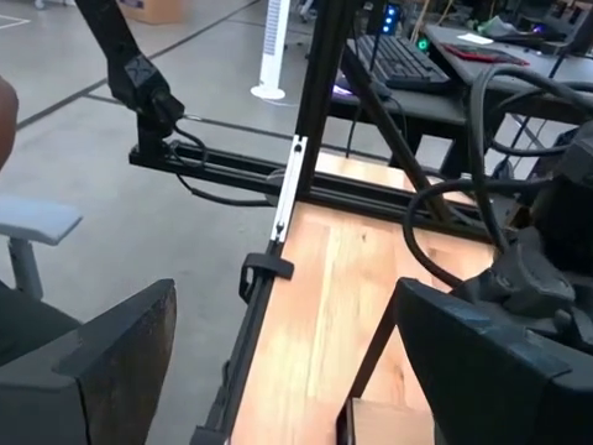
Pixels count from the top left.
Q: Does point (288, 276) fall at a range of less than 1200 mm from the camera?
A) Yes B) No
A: A) Yes
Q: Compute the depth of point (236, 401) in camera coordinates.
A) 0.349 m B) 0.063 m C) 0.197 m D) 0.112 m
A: A) 0.349 m
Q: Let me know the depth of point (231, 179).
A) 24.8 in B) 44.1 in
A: A) 24.8 in
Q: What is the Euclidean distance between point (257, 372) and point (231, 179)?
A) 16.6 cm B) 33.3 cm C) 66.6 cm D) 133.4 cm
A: B) 33.3 cm
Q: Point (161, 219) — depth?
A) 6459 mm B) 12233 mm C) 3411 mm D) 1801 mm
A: D) 1801 mm
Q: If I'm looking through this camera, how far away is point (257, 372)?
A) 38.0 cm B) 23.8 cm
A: A) 38.0 cm
